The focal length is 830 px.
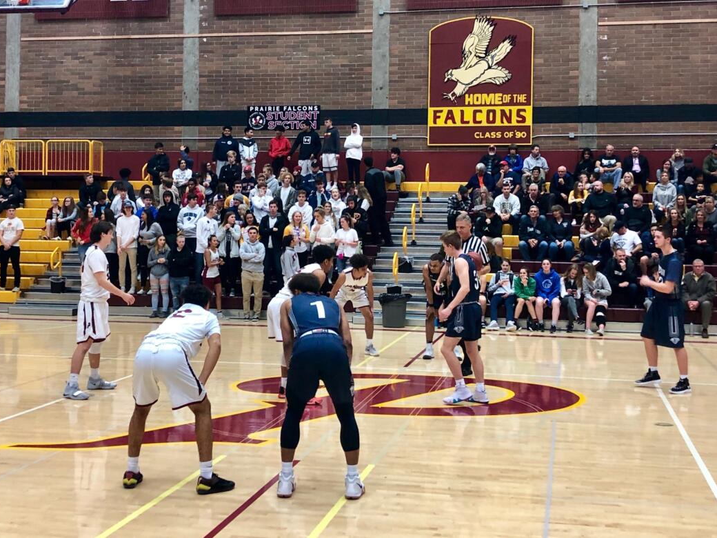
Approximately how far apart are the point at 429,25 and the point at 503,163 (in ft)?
16.7

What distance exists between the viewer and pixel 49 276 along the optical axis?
20984 millimetres

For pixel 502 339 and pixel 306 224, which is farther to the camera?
pixel 306 224

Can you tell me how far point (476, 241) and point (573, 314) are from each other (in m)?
5.13

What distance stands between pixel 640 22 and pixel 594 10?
50.2 inches

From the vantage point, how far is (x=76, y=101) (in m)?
25.6

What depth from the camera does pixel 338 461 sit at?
22.7 feet

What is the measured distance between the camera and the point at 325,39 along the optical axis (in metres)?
24.2

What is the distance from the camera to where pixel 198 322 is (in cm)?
617

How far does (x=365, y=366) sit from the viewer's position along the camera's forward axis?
38.9 feet

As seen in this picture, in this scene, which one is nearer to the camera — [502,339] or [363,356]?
[363,356]

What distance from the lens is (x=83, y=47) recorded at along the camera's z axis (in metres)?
25.5

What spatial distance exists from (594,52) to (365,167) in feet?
23.3

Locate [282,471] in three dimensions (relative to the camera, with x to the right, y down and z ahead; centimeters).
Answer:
(-55, 146, 595)

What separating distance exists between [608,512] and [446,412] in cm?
330

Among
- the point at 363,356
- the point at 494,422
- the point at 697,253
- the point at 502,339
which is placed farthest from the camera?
the point at 697,253

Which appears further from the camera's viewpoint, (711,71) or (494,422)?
(711,71)

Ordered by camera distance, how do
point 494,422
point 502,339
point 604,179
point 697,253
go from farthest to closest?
point 604,179 → point 697,253 → point 502,339 → point 494,422

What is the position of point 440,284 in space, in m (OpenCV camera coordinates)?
(1.03, 0.19, 10.36)

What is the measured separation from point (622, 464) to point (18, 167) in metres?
22.9

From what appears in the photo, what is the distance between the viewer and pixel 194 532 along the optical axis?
520 centimetres

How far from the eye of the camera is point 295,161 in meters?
23.9

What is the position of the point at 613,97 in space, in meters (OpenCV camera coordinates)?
(6.98, -4.68, 22.48)
